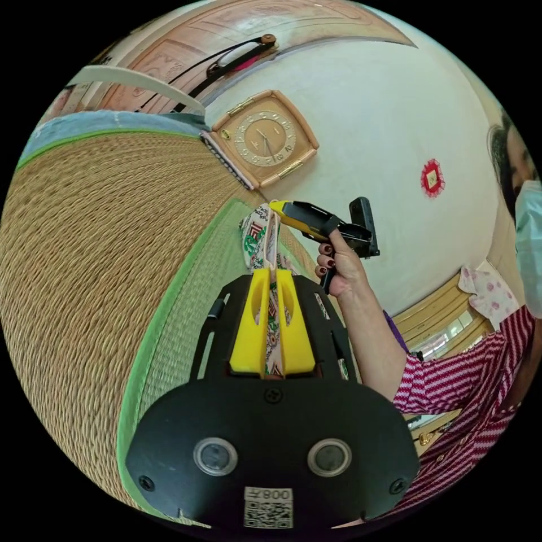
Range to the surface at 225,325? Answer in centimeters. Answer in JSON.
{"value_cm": 7.8}

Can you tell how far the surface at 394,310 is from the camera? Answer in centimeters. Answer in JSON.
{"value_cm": 171.0}

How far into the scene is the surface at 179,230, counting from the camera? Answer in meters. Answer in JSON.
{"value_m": 0.234}

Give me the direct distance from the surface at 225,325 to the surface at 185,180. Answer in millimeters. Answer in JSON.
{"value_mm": 387}

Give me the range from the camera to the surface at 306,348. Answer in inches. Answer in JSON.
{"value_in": 2.7}

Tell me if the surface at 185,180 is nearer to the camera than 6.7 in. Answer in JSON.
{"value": false}

